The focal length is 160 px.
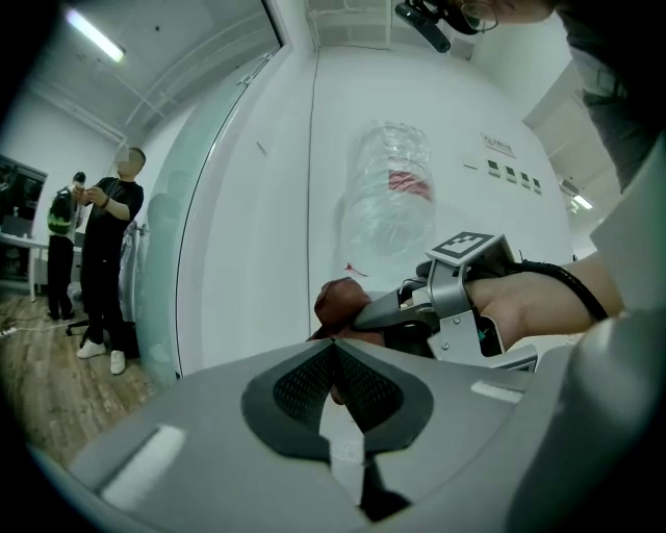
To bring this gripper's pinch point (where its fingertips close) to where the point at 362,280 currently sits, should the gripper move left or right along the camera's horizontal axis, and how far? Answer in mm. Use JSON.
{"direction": "right", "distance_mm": 62}

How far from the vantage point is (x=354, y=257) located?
359 millimetres

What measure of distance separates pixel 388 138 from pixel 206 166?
55.4 cm

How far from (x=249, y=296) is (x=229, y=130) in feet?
2.17

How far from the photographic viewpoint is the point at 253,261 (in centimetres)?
60.9

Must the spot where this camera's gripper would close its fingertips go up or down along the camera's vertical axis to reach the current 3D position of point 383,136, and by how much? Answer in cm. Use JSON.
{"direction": "up", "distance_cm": 37.0}

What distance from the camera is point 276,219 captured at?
1.997 ft

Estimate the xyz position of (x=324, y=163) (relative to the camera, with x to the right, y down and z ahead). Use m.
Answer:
(-0.031, -0.426, 0.603)

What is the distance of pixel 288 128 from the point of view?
65.3 centimetres

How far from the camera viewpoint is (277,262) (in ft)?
1.94

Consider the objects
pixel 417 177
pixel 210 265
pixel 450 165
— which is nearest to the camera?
pixel 417 177

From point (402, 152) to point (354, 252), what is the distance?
268mm

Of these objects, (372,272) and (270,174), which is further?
(270,174)

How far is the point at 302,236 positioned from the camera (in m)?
0.58

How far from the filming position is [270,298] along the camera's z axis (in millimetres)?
584

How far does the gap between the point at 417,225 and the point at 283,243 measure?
1.548 ft

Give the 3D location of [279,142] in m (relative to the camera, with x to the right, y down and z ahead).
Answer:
(-0.260, -0.610, 0.650)

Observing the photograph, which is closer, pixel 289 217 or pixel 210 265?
pixel 210 265

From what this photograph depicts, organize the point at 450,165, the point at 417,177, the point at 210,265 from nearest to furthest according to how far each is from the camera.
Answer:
the point at 417,177
the point at 210,265
the point at 450,165

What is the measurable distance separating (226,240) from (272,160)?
439 mm

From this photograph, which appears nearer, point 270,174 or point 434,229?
point 434,229

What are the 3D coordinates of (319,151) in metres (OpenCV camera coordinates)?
(-0.051, -0.502, 0.613)

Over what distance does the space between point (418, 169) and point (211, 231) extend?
25.06 inches

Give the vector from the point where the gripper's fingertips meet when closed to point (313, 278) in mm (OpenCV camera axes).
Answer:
(-72, 0, 454)

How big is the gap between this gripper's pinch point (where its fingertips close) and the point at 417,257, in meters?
0.27

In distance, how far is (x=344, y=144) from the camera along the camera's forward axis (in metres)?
0.60

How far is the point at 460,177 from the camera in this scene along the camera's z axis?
516 millimetres
